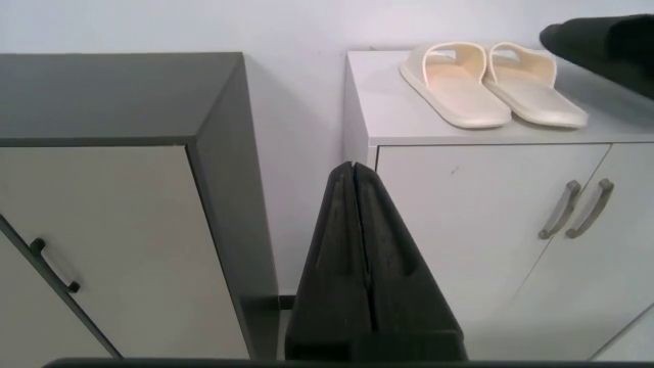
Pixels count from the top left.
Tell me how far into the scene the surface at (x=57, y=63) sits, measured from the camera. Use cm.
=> 35.1 cm, roughly.
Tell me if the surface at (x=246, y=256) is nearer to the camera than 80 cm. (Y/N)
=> Y.
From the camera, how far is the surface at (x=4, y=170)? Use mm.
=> It's roughly 254 mm from the lens.
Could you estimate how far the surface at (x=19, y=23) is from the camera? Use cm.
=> I'd say 35.7 cm.
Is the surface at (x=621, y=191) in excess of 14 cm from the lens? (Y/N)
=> Y.
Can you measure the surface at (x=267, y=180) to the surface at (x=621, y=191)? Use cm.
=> Roughly 40.8 cm in a straight line.
